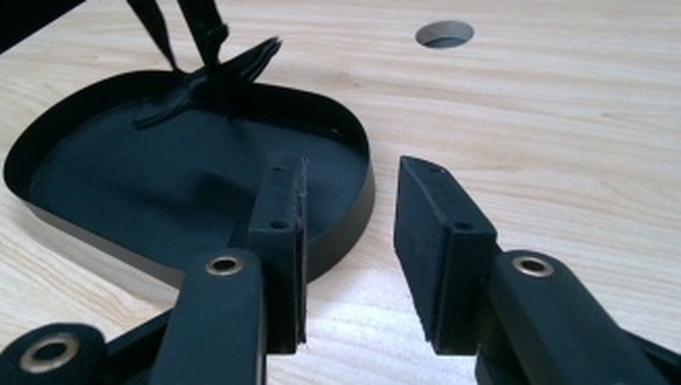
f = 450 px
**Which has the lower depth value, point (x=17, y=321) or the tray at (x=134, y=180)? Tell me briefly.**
Looking at point (x=17, y=321) and the tray at (x=134, y=180), the camera sits closer to point (x=17, y=321).

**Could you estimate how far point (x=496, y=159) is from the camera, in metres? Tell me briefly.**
Point (x=496, y=159) lies at roughly 0.286 m from the camera.

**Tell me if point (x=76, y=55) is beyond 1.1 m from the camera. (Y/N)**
N

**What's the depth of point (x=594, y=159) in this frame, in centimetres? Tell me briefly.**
The distance from the camera to point (x=594, y=159) is 27.3 cm.

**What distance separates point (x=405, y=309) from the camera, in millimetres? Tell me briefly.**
The depth of point (x=405, y=309) is 227 mm.

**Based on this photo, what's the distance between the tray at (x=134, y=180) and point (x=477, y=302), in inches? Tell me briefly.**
The distance separating the tray at (x=134, y=180) and point (x=477, y=302) is roughly 12.1 in.

